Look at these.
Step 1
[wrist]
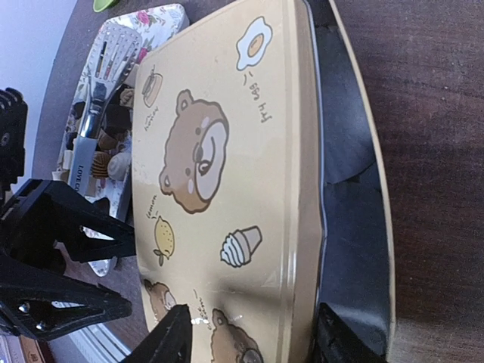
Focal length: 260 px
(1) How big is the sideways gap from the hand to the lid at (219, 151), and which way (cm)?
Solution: left: 1.2 centimeters
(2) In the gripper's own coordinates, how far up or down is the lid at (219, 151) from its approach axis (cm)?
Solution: up: 5.8 centimeters
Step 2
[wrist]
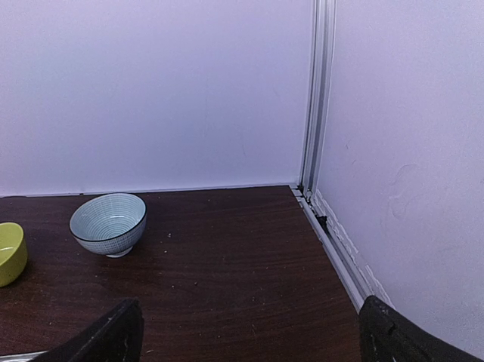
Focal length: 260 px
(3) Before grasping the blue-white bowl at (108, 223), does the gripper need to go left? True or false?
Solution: true
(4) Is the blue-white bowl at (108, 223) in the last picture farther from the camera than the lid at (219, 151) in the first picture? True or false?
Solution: true
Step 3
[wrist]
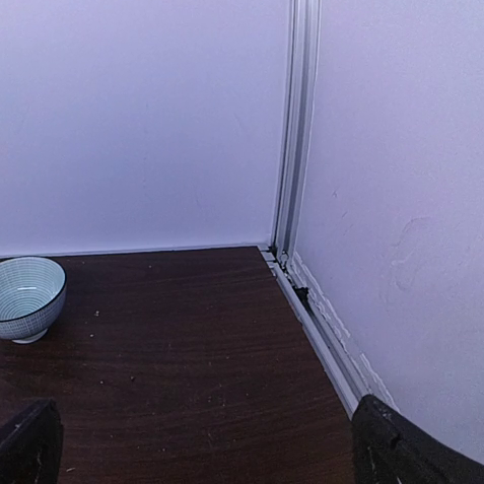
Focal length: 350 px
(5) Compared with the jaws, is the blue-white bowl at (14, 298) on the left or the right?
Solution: left
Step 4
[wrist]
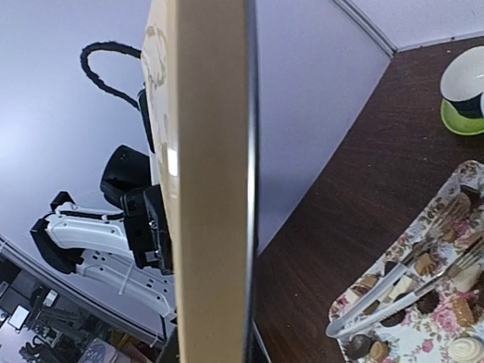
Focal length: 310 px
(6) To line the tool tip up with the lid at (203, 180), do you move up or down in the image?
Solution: up
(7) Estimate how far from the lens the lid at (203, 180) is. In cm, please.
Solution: 5.1 centimeters
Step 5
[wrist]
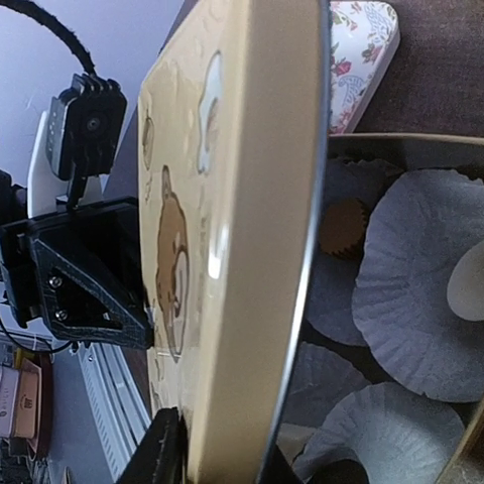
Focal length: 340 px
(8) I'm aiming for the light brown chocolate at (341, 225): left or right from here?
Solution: right
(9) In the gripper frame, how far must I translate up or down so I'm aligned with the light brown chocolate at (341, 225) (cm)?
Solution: up: 3.1 centimeters
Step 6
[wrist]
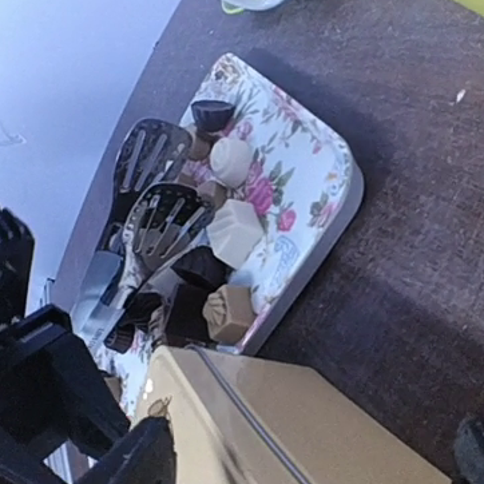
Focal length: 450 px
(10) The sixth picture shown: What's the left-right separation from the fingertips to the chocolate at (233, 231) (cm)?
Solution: left: 3.7 centimeters
